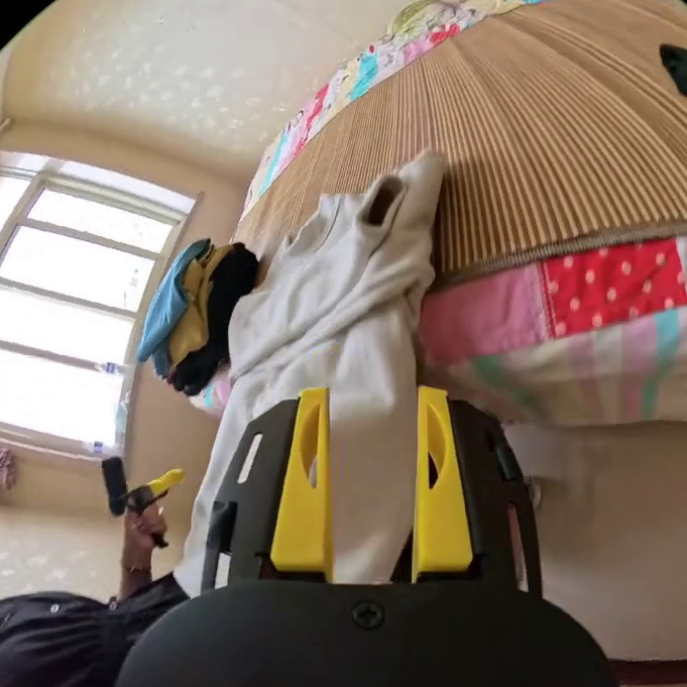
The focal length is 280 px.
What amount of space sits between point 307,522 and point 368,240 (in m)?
0.239

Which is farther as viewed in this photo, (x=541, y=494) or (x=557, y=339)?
(x=541, y=494)

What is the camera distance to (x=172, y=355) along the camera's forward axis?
2.262 ft

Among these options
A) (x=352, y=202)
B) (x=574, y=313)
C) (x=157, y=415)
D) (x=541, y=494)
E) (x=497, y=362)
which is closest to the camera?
(x=574, y=313)

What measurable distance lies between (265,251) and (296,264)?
0.368 meters

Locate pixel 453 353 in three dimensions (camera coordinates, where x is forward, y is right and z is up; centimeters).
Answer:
(26.1, 10.6, -0.7)

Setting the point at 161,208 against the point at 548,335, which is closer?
the point at 548,335

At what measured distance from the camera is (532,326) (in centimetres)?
20.0

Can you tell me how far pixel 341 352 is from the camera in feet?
0.990

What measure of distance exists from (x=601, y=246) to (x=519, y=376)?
0.139m

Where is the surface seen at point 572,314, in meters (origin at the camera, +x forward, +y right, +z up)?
(0.173, 0.172, 0.030)

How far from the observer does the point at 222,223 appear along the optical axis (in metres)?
1.905

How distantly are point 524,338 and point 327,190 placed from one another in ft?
1.764

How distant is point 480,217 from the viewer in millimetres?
240

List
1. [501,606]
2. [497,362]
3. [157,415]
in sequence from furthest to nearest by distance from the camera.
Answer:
1. [157,415]
2. [497,362]
3. [501,606]

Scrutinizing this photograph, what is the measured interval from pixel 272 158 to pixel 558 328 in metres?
1.675

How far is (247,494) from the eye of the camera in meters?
0.070

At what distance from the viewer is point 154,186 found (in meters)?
1.651

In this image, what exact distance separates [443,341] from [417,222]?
0.118m

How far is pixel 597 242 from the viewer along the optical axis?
0.499 feet

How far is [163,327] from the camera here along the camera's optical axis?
641 mm

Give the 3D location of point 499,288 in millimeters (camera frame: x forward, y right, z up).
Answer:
(214, 128, 51)

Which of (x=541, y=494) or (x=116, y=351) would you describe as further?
(x=116, y=351)
